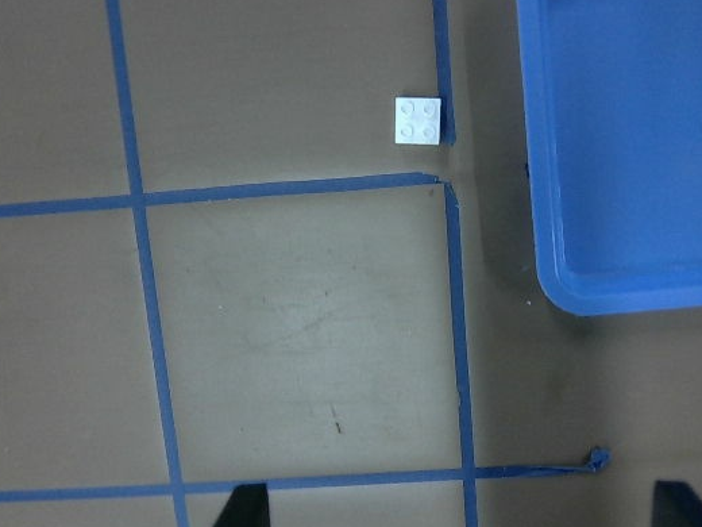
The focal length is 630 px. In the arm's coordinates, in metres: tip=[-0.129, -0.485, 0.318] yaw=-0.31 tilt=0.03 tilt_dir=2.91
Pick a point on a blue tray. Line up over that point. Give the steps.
Blue tray: at (683, 58)
Spot straight below the gripper: (448, 289)
Gap right in the image ≈ 0.171 m
Gap up in the image ≈ 0.166 m
Image right, in the arm's axes = (cos(yaw), sin(yaw)) = (cos(-0.31), sin(-0.31)) = (0.952, -0.305)
Image up, in the arm's axes = (-sin(yaw), cos(yaw)) = (0.305, 0.952)
Move = gap right × image right + gap up × image up = 0.171 × (0.952, -0.305) + 0.166 × (0.305, 0.952) = (0.213, 0.106) m
New position = tip + move = (-0.129, -0.485) + (0.213, 0.106) = (0.084, -0.379) m
Length of the move = √(0.213² + 0.106²) = 0.238 m
Lined up before the move (within 0.02 m)? 0.238 ≥ 0.02, so no
